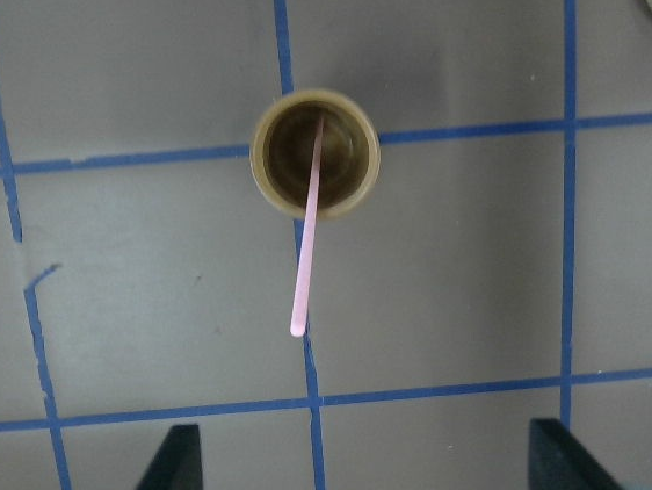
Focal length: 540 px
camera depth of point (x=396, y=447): 21 inches
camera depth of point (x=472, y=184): 18 inches
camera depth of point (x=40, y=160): 18 inches
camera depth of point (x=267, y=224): 19 inches
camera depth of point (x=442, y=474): 21 inches
